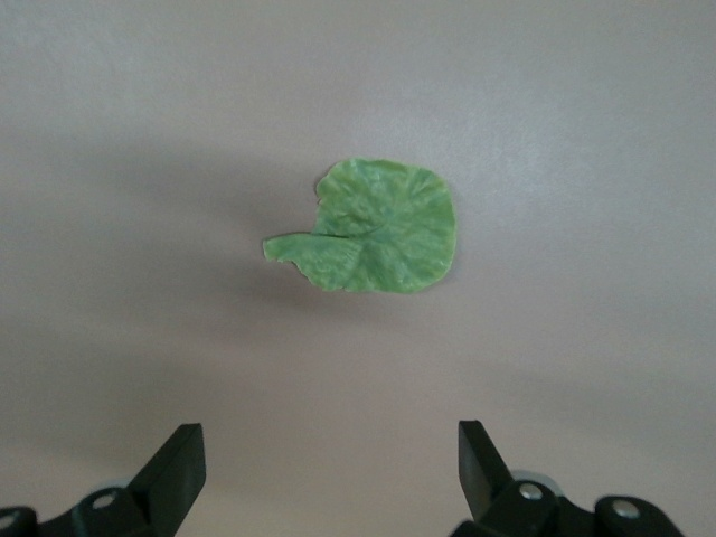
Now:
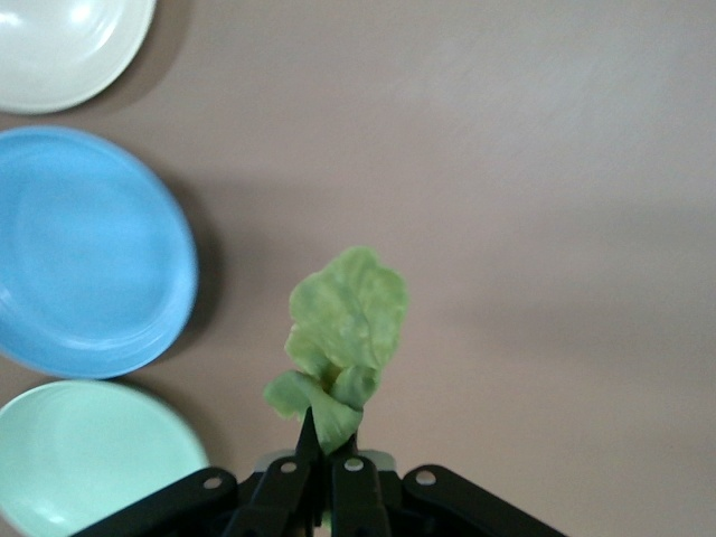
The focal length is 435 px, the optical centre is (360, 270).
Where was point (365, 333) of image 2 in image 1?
moved
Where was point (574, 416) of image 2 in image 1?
[241, 487]
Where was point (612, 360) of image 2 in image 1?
[279, 438]
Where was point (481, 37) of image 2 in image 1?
[158, 99]
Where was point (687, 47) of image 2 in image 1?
[351, 149]
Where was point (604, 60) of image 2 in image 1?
[274, 144]
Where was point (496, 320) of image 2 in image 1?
[164, 372]
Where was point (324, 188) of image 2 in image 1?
[5, 209]
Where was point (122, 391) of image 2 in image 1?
out of view
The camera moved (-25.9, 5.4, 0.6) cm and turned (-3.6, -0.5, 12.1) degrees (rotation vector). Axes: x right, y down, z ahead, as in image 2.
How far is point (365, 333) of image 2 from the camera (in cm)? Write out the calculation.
In image 1: it moved, so can't triangulate
Estimated depth: about 14.9 cm
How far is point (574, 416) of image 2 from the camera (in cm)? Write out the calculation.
In image 1: (241, 487)
Lens distortion: small
Without the rotation = (241, 487) rotated by (3.6, 0.5, -12.1) degrees = (292, 472)
Shift in x = 292 - 574 = -282 px
Pixels from centre = 292 - 360 = -68 px
Depth = (focal length * move right - pixels from centre * move ahead) / shift = (435 * (-25.9) - (-68) * 0.6) / (-282) = (-11266.5 - (-40.8)) / (-282) = -11225.7 / (-282) = 39.8 cm
